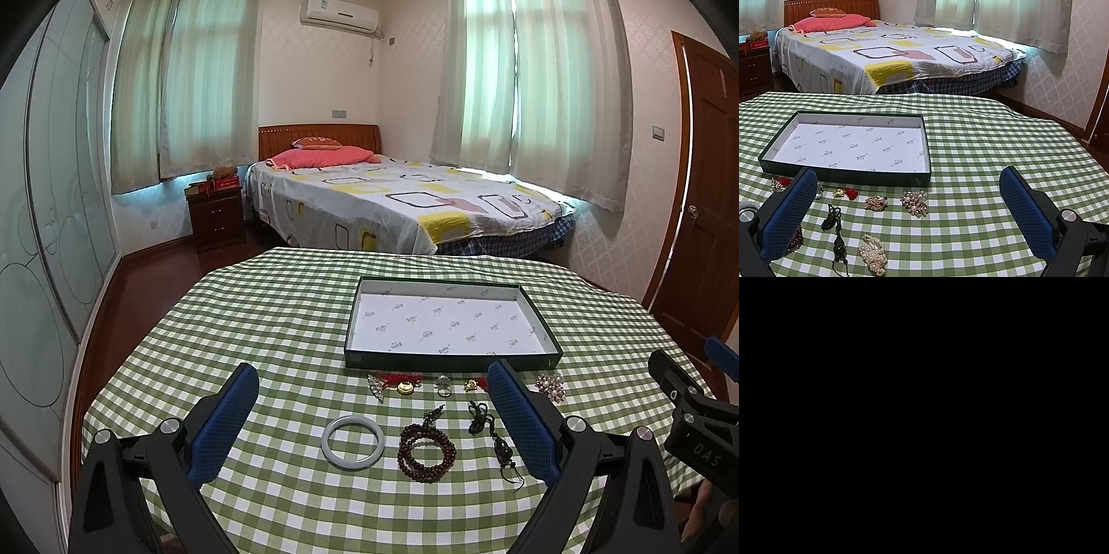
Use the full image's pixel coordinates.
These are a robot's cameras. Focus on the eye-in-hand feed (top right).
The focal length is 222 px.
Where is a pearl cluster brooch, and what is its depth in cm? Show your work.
Location: (915, 201)
Edges: (901, 204), (927, 204)
Span in pixels = 927 - 901 = 26 px
Real span ≈ 3.9 cm
Depth = focal length · real span / span in pixels = 222 · 3.9 / 26 = 33.3 cm
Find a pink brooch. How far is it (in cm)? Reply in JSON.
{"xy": [875, 202], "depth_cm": 32.0}
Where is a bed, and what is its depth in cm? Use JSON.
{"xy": [894, 59], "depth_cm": 93.5}
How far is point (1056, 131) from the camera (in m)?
0.556
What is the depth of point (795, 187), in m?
0.086
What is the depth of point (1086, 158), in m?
0.432
